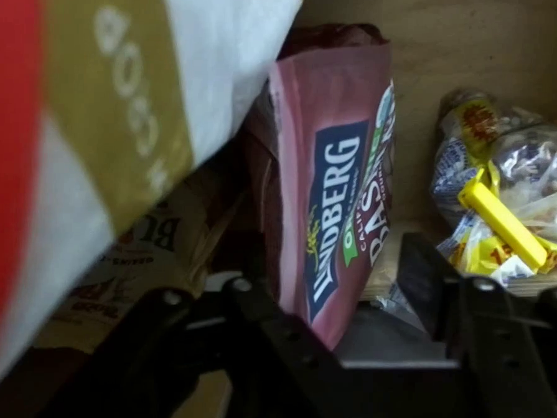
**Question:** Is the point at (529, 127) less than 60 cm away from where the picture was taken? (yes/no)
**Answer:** Yes.

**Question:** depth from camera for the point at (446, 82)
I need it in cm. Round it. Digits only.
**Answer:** 30

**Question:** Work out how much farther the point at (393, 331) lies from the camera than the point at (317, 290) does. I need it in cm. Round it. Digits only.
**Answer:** 7

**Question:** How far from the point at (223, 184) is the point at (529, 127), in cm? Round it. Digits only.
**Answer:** 18

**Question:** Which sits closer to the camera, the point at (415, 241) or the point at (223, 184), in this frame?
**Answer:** point at (415, 241)

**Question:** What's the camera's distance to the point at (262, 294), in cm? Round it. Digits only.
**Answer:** 12

